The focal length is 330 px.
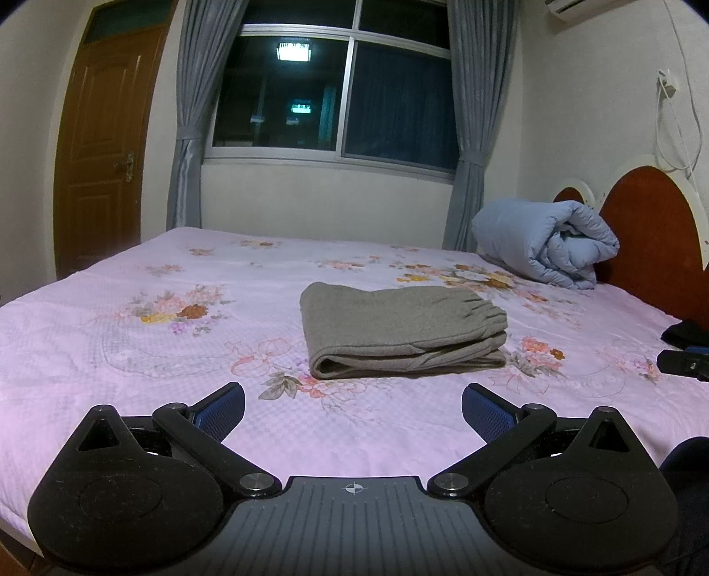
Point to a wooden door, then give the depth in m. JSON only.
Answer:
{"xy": [106, 150], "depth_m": 1.501}

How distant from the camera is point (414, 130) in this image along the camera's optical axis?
74.69 inches

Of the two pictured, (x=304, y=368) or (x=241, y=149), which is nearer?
(x=304, y=368)

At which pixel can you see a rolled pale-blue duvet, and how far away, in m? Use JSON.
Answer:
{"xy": [545, 247], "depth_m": 1.071}

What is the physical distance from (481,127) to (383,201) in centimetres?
82.5

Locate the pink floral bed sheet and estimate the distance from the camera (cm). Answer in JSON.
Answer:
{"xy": [132, 354], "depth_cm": 36.0}

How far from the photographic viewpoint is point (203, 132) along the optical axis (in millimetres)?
1601

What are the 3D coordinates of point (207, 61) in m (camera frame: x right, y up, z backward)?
(-0.853, 1.412, -1.367)

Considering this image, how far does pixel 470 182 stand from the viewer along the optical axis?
189.0 centimetres

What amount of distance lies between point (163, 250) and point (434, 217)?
1615 millimetres

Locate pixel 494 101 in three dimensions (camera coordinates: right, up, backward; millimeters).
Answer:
(918, 1359, -1737)

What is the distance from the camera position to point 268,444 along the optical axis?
0.250 m

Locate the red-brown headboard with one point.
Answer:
(652,231)

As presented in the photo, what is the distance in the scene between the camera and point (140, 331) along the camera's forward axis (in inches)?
16.80

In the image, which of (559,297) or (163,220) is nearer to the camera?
(559,297)

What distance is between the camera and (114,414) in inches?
2.96

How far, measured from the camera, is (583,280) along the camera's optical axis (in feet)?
3.808

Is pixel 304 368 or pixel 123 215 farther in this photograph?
pixel 123 215

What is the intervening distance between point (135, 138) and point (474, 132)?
7.029 feet

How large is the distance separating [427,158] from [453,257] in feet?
3.077

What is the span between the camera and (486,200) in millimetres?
2012
